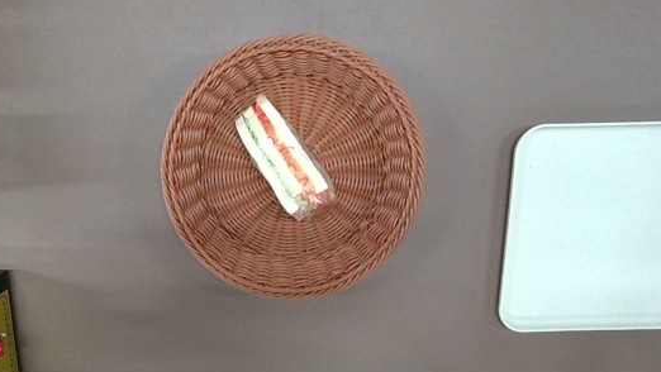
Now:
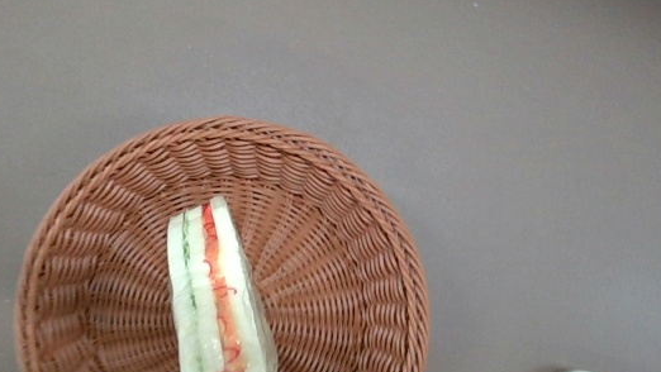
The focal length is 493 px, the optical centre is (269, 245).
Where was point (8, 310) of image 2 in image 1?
[157, 217]
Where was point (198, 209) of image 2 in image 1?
[250, 108]
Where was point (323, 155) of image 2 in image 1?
[317, 43]
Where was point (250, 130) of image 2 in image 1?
[265, 45]
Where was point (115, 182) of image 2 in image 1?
[195, 111]
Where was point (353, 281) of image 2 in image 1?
[365, 118]
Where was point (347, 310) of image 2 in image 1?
[367, 139]
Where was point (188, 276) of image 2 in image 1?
[261, 150]
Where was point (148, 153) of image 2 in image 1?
[209, 85]
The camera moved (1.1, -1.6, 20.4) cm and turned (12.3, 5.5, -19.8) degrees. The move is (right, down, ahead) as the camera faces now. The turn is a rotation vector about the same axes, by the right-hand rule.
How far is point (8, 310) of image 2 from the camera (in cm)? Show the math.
Match in image 1: (157, 217)
Lens distortion: small
Without the rotation = (157, 217) rotated by (-12.3, -5.5, 19.8) degrees = (105, 276)
Disparity in x = 105 - 8 = 97 px
Pixels from centre = 105 - 269 = -164 px
Depth = (focal length * move right - pixels from centre * move ahead) / disparity = (493 * 1.1 - (-164) * 20.4) / 97 = (542.3 - (-3345.6)) / 97 = 3887.9 / 97 = 40.1 cm
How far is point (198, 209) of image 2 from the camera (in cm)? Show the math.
Match in image 1: (250, 108)
Lens distortion: small
Without the rotation = (250, 108) rotated by (-12.3, -5.5, 19.8) degrees = (233, 209)
Disparity in x = 233 - 198 = 35 px
Pixels from centre = 233 - 269 = -36 px
Depth = (focal length * move right - pixels from centre * move ahead) / disparity = (493 * 1.1 - (-36) * 20.4) / 35 = (542.3 - (-734.4)) / 35 = 1276.7 / 35 = 36.5 cm
